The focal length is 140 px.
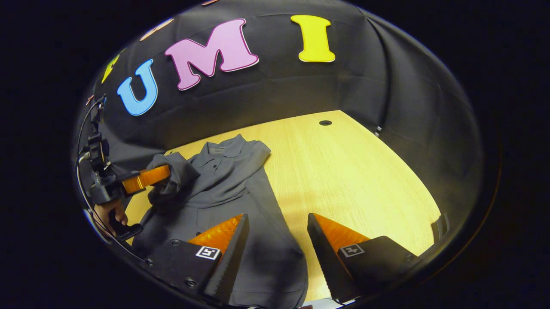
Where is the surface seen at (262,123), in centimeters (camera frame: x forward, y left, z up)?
(67.9, 6.3, 20.0)

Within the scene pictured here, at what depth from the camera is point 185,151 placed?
0.639m

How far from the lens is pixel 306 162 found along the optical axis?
37.7 cm

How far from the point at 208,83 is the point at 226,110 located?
180 mm

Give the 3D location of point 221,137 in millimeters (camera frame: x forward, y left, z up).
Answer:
(662, 277, 122)

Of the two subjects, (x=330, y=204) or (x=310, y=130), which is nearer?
(x=330, y=204)

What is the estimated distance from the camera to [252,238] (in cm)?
21.9

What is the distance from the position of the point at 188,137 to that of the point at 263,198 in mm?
654

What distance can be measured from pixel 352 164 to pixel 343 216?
0.170 metres

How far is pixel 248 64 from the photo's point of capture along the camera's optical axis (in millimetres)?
408

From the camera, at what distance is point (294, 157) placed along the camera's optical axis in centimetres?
40.7

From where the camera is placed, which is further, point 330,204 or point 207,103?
point 207,103

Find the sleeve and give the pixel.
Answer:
(172,182)

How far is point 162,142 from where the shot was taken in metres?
0.648

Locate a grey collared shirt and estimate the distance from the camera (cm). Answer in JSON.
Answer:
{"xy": [227, 180], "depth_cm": 34.9}

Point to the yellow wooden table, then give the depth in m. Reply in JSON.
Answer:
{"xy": [352, 171], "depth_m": 0.306}

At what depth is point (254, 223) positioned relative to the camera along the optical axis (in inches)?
9.74

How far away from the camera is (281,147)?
0.466m

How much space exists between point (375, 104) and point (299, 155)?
0.555 meters

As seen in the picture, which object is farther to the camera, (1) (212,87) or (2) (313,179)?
(1) (212,87)
